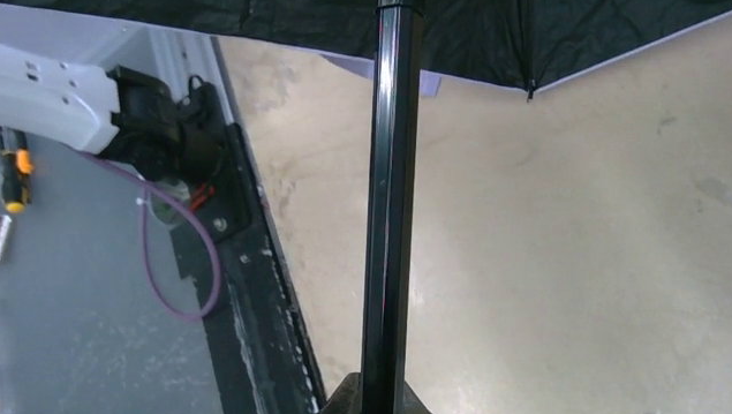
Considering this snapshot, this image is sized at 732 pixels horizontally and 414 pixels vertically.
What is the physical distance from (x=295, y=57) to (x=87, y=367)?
1.537ft

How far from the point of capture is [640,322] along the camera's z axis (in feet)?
1.19

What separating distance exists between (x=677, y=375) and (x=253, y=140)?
0.47 metres

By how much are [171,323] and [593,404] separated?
0.45 meters

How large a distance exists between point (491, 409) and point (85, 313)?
0.54 m

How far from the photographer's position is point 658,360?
0.35m

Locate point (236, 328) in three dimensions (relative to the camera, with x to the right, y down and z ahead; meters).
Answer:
(-0.138, 0.130, 0.534)

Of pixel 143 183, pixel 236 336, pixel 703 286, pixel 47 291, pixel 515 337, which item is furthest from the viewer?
pixel 47 291

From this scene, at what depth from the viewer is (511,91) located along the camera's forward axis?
45.2 centimetres

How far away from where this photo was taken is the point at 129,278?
0.63 m

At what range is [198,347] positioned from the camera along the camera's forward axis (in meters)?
0.55

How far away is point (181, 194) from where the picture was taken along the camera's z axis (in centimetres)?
61.1

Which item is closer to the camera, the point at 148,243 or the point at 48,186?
the point at 148,243

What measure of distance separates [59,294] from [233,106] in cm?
36.6

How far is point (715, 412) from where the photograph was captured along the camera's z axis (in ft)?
1.08

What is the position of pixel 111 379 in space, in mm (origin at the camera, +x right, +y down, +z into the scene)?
(-312, 212, 609)

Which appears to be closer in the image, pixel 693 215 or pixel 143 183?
pixel 693 215

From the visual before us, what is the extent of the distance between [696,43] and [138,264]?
623mm

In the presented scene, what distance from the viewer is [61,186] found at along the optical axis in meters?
0.74

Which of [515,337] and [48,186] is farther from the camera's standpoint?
[48,186]

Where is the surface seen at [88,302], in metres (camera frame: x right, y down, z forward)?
(-0.364, 0.126, 0.660)

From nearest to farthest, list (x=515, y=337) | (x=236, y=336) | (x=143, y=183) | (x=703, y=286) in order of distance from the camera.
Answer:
1. (x=703, y=286)
2. (x=515, y=337)
3. (x=236, y=336)
4. (x=143, y=183)

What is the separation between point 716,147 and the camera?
1.198ft
